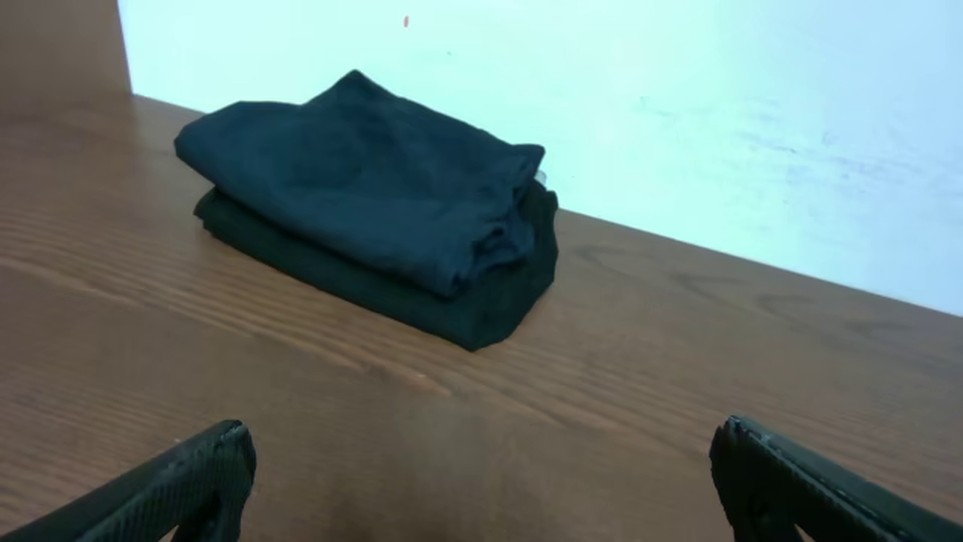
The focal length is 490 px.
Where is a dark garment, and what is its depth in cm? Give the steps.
Pixel: (379, 175)
Endpoints: (220, 110), (532, 238)
Size in pixels = sqrt((532 - 220)^2 + (238 - 110)^2) = 337 px
Physical size ≈ 27.3 cm
Distance from the camera = focal length * physical size / size in pixels = 490 * 27.3 / 337 = 39.7 cm
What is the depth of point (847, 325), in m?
0.53
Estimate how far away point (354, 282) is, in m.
0.37
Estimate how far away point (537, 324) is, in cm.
40.9
